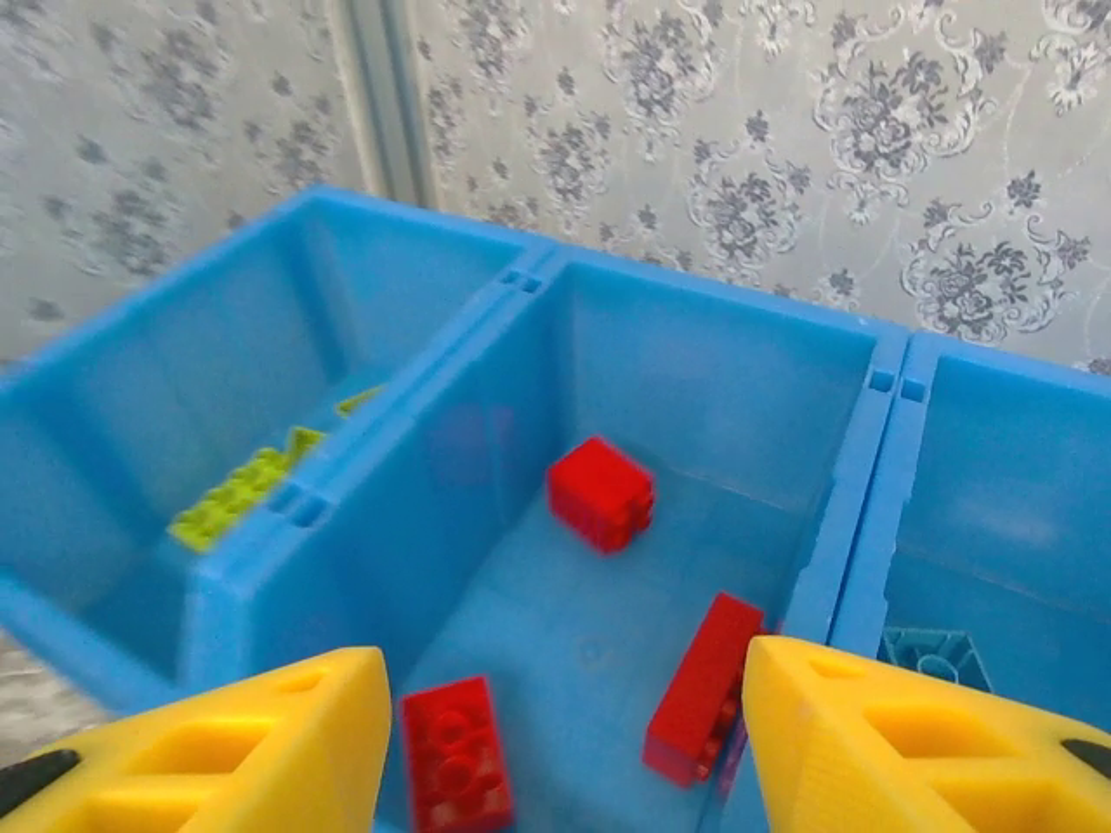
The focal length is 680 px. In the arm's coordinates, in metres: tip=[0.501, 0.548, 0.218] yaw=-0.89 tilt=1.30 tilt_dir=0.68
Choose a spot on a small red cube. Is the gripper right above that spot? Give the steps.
Small red cube: at (599, 493)
Going straight down, the gripper lands: below the image
Error right in the image ≈ 0.014 m
Error up in the image ≈ 0.161 m
Image right, in the arm's axes = (cos(yaw), sin(yaw)) = (cos(-0.89), sin(-0.89)) = (0.629, -0.777)
Image up, in the arm's axes = (-sin(yaw), cos(yaw)) = (0.777, 0.629)
Move = error right · image right + error up · image up = 0.014 · (0.629, -0.777) + 0.161 · (0.777, 0.629) = (0.134, 0.090) m
New position = tip + move = (0.501, 0.548) + (0.134, 0.090) = (0.635, 0.638) m
Distance to move = √(0.134² + 0.090²) = 0.161 m
Lined up (within 0.02 m)? 0.161 ≥ 0.02, so no
